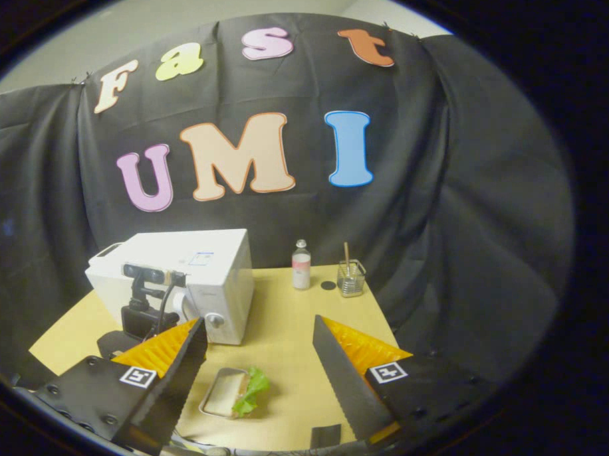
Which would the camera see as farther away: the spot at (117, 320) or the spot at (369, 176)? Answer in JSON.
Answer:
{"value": "spot at (369, 176)"}
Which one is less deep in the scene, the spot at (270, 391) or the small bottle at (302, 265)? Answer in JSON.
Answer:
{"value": "spot at (270, 391)"}
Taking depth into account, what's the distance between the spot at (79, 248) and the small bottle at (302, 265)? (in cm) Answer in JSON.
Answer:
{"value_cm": 110.9}
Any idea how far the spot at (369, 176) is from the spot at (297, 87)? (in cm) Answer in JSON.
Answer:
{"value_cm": 41.8}
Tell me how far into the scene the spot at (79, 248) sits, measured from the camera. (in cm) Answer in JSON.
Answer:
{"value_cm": 61.6}
